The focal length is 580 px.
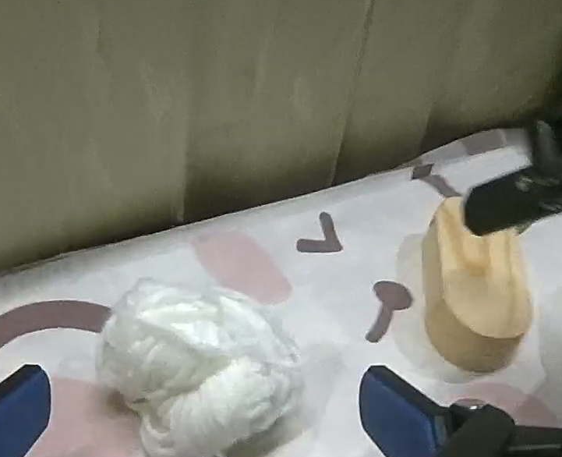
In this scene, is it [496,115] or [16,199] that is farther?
[496,115]

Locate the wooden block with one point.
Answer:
(477, 295)

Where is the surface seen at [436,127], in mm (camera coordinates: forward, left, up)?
(328, -93, 59)

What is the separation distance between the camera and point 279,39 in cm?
23.7

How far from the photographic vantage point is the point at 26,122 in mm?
192

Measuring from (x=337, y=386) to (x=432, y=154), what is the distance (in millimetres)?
161

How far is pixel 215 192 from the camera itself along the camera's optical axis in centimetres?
26.7

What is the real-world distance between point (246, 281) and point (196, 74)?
85 millimetres

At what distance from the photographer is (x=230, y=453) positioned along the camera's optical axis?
0.554 feet

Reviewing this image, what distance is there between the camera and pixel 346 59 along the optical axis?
0.873 ft

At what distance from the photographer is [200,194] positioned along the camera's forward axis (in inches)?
10.30

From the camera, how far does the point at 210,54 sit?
0.221 meters

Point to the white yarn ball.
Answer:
(200, 373)

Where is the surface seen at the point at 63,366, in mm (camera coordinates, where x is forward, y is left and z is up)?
(181, 73, -47)

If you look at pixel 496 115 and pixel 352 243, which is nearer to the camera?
pixel 352 243

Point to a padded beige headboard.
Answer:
(52, 22)

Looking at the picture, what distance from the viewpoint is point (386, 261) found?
23.9cm

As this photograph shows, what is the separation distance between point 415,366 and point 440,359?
0.011 metres
